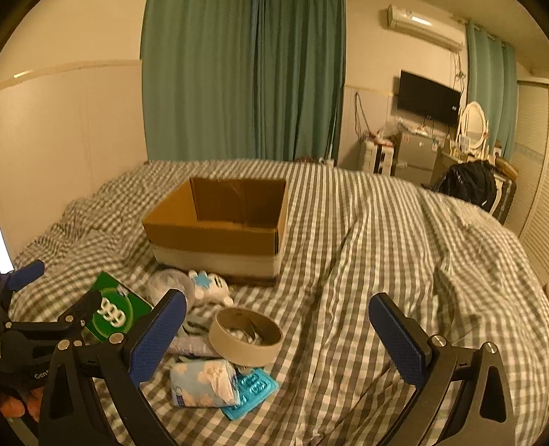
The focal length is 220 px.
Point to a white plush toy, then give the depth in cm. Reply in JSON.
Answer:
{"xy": [211, 285], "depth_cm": 29.4}

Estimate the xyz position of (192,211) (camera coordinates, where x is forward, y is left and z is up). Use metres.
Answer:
(0.471, 0.185, 0.027)

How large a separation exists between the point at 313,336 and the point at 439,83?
2.548 m

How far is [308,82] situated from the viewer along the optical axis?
6.489ft

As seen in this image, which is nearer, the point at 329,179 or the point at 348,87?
the point at 329,179

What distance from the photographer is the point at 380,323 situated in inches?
3.37

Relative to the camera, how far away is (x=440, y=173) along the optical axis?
1706 mm

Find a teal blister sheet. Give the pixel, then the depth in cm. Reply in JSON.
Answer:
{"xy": [253, 391], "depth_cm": 19.0}

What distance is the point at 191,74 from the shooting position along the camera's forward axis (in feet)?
3.540

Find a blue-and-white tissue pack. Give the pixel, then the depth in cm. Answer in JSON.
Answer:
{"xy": [203, 383], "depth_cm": 17.0}

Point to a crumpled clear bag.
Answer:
[169,283]

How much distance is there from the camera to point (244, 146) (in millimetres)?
2109

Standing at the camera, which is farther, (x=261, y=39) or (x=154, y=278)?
(x=261, y=39)

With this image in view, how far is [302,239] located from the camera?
1.474ft

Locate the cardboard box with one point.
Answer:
[218,228]

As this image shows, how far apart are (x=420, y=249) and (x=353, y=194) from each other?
0.825ft

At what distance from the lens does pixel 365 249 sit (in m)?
0.390

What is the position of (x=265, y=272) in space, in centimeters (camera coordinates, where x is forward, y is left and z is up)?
(32.6, 1.3, -7.4)

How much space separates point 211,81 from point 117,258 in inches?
56.78

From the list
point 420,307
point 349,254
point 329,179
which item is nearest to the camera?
point 420,307

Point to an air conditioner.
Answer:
[423, 24]

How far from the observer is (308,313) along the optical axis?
30.2 cm

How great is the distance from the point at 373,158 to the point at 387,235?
155.2cm
